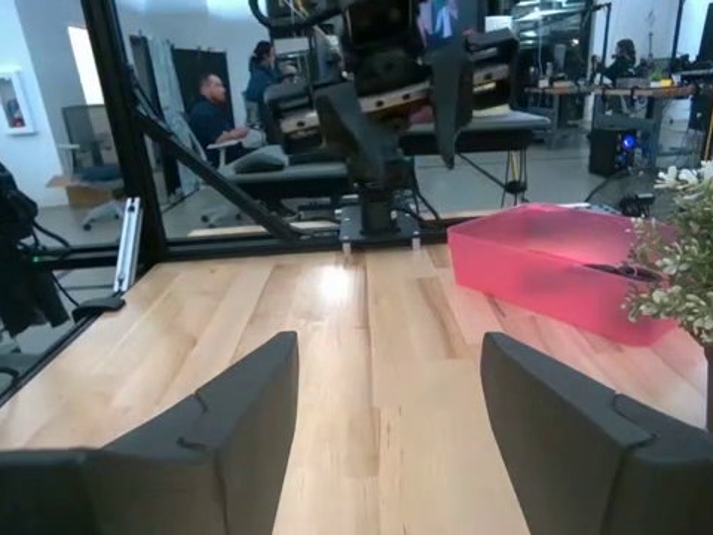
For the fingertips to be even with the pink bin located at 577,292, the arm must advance 335 mm.
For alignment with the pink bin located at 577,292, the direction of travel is right.
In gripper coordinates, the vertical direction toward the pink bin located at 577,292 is down.
